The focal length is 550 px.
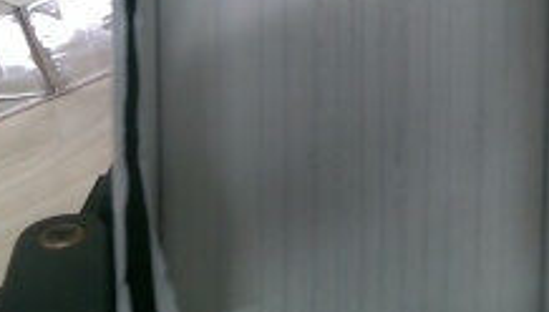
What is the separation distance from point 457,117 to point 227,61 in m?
0.027

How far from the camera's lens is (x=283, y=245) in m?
0.067

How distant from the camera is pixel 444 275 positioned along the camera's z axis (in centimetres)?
6.8

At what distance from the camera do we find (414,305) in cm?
6.8

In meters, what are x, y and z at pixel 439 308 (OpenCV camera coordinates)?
(0.019, 0.018, 0.068)

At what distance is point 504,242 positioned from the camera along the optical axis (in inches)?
2.65

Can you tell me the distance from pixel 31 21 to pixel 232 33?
228mm

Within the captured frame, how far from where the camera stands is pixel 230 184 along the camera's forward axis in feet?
0.215

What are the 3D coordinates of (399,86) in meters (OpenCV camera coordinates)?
(0.014, -0.008, 0.064)

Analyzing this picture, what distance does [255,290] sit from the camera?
0.068 meters

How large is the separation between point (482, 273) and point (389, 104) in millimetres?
23

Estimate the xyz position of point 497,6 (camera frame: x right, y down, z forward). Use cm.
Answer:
(2.6, -1.7, 6.3)

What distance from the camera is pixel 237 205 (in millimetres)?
66

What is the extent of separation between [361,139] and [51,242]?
0.139ft

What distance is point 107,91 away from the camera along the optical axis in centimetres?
26.5

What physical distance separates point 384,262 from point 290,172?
0.016 meters

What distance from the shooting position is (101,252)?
7.0 centimetres
